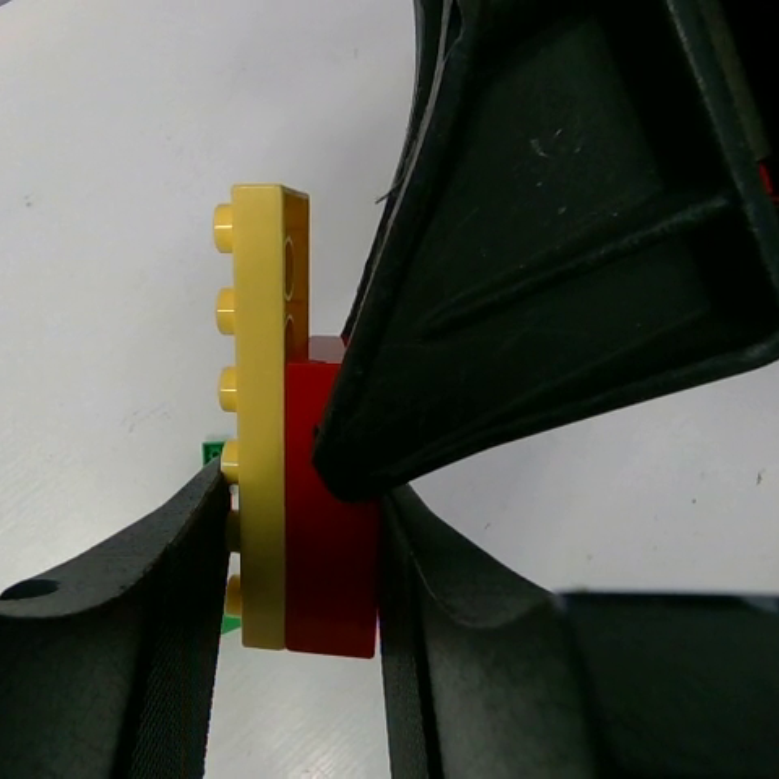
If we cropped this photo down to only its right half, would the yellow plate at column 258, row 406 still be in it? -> No
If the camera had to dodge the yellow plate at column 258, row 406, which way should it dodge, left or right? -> Right
